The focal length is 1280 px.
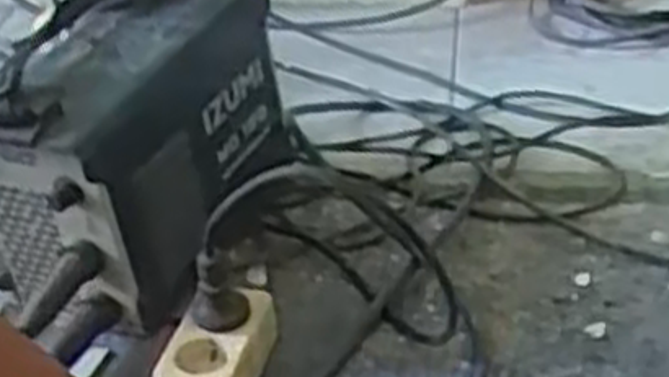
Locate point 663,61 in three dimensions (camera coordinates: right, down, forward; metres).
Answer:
(0.337, -0.131, 1.288)

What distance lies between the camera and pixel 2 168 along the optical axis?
0.90 meters

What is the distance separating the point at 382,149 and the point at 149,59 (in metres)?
0.28

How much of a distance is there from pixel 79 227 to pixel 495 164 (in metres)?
0.38

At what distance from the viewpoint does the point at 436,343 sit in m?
0.92

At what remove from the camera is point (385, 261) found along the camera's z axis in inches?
39.49

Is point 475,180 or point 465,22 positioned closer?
point 475,180

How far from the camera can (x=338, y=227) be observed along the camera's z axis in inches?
40.73

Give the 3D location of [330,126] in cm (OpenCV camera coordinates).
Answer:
(-0.3, -5.6, 116.7)

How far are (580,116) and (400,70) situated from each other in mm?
204

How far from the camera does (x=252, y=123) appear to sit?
3.415 feet

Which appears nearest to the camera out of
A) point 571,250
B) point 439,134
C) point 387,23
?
point 571,250

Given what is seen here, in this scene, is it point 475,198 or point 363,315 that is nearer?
point 363,315

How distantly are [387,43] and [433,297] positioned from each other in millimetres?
422

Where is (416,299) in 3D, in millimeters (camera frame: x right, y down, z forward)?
(63, 84, 968)

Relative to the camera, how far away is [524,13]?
136.0 centimetres

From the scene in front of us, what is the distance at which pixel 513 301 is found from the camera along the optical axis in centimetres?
96.1

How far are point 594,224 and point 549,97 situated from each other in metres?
0.21

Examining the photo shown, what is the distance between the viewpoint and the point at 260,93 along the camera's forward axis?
1.04 meters

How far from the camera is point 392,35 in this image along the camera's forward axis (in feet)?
4.33

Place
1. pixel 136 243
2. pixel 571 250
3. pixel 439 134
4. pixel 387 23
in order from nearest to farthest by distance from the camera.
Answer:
pixel 136 243 < pixel 571 250 < pixel 439 134 < pixel 387 23

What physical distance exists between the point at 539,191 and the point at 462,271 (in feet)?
0.37

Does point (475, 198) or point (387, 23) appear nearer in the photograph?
point (475, 198)
